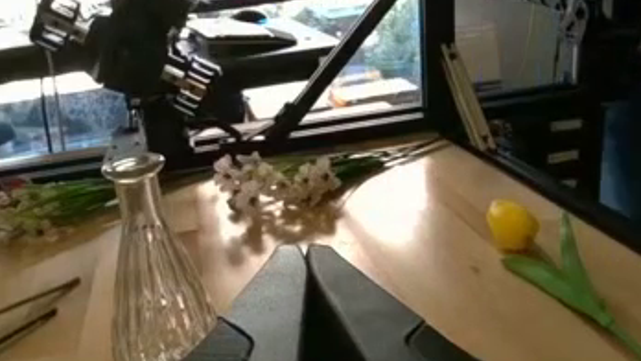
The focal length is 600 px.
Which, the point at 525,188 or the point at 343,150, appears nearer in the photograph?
the point at 525,188

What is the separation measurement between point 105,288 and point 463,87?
1.663 feet

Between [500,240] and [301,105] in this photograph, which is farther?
[301,105]

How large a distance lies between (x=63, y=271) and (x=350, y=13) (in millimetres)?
3258

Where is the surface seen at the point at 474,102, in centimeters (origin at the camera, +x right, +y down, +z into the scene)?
(18.9, -9.8, 76.8)

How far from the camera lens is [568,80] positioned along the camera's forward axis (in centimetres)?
92.4

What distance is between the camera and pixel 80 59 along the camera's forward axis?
0.55 metres

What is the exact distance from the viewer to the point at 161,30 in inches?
21.68

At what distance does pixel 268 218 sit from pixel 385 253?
133 millimetres

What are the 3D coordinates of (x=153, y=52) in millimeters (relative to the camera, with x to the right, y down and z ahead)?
(-156, -119, 538)

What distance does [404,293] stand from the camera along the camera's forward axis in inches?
17.73

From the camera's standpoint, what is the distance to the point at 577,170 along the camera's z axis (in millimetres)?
895

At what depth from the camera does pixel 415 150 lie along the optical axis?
738 mm

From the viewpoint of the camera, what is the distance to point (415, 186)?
0.64 m

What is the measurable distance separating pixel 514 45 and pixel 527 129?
277.4cm

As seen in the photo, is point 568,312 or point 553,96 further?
point 553,96

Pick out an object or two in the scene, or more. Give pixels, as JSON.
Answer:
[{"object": "clear ribbed glass vase", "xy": [157, 280]}]

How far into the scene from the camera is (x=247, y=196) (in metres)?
0.62
